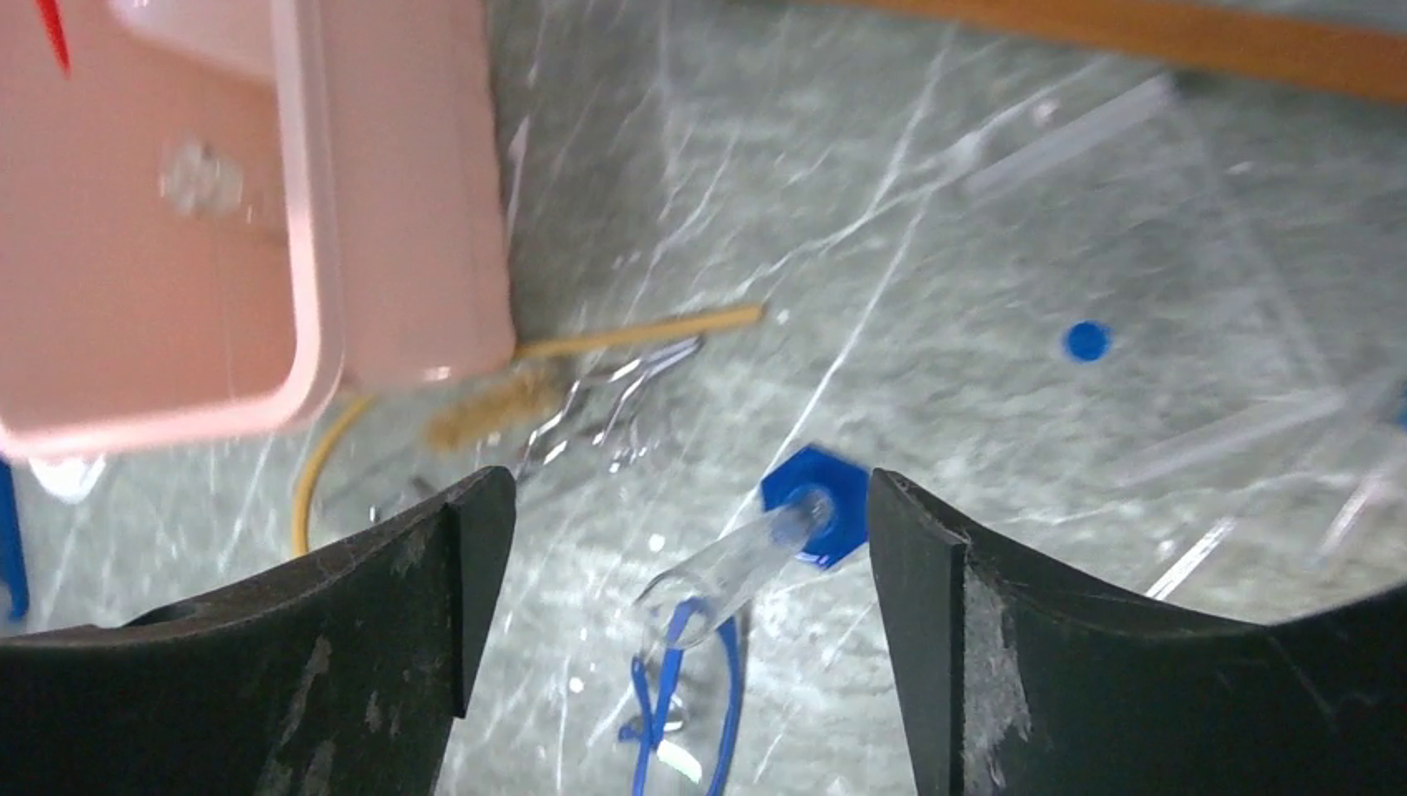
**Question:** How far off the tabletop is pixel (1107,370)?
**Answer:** 0.0 centimeters

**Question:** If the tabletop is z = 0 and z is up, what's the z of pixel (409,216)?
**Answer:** 9.5 centimeters

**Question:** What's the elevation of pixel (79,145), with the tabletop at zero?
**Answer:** 11.0 centimeters

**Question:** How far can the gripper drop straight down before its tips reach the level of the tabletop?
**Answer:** 19.7 centimeters

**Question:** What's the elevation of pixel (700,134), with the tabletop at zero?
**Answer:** 0.0 centimeters

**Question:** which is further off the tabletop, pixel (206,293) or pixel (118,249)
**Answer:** Pixel (118,249)

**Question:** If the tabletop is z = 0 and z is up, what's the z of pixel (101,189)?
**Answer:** 10.2 centimeters

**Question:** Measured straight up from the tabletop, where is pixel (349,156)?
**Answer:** 13.0 centimeters

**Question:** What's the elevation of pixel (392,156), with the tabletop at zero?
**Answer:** 10.3 centimeters

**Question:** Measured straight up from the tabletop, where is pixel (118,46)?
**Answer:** 9.2 centimeters

